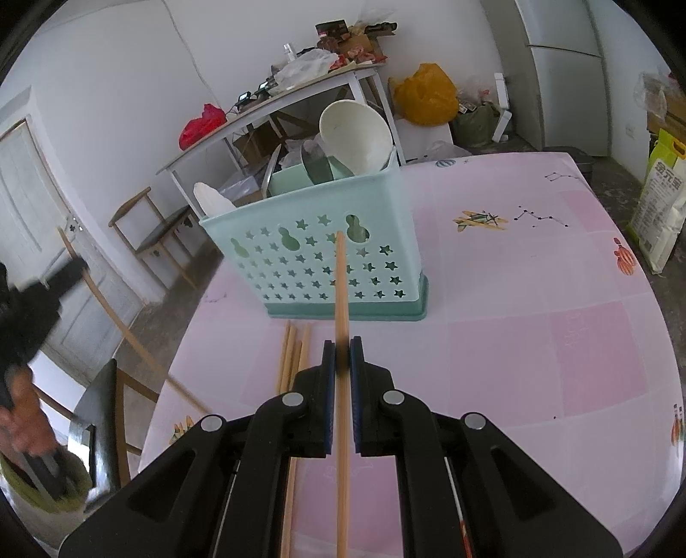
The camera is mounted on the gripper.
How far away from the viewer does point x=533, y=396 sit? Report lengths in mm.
145

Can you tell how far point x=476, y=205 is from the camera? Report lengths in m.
0.321

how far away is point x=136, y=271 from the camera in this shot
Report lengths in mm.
1452

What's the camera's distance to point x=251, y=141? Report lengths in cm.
167.2

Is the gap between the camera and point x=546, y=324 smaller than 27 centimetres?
yes

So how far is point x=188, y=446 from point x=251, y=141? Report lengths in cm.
204.0

